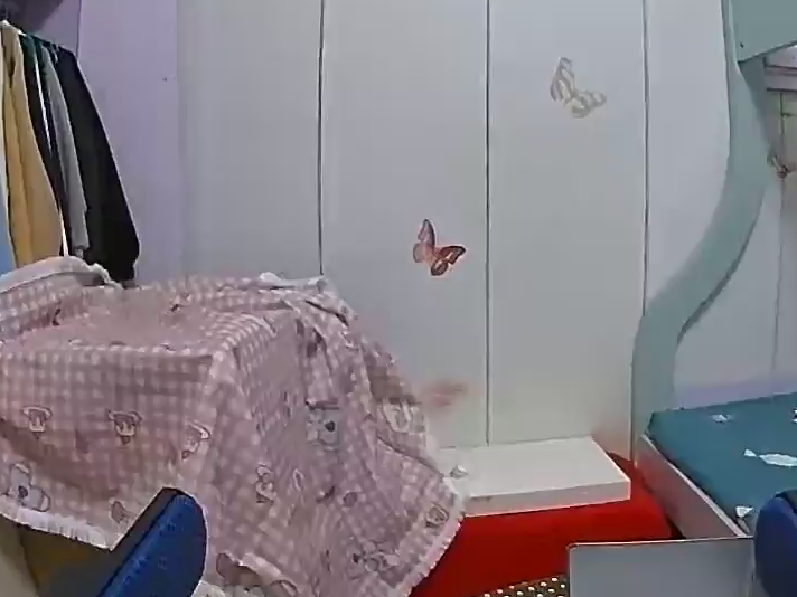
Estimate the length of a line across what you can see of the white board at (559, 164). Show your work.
Actual span ≈ 38.7 cm
Opposite edges: (489, 164), (644, 165)
Span in pixels = √((644 − 489)² + (165 − 164)²) = 155 px
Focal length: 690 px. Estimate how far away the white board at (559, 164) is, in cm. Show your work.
Depth = focal length × actual span ÷ span in pixels = 690 × 38.7 ÷ 155 = 172.3 cm
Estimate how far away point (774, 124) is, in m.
1.677
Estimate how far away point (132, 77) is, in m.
1.397
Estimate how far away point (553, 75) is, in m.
1.601
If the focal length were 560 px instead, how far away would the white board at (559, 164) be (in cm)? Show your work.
Depth = focal length × actual span ÷ span in pixels = 560 × 38.7 ÷ 155 = 139.8 cm
